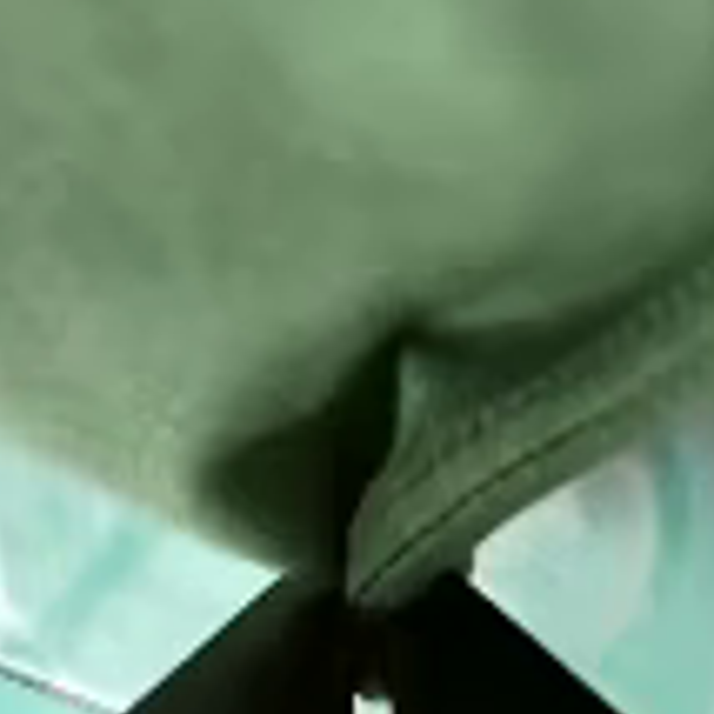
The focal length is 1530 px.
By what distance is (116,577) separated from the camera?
26.6 cm

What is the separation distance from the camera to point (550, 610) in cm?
23.0

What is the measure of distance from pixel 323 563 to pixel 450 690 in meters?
0.034

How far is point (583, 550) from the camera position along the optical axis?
0.722 feet

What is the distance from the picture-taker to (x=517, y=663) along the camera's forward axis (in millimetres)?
131

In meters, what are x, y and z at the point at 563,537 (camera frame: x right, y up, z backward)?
(0.029, -0.026, -0.220)

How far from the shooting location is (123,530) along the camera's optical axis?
0.847ft

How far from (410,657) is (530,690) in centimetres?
1.6

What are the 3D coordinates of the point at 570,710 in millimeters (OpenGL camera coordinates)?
(17, -28, -121)

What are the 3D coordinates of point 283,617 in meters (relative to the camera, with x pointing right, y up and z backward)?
(-0.007, -0.024, -0.141)

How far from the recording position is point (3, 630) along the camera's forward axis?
29.0cm

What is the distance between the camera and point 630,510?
211 mm

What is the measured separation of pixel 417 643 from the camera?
13.7 cm

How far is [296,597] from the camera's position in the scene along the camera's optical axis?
0.482 feet
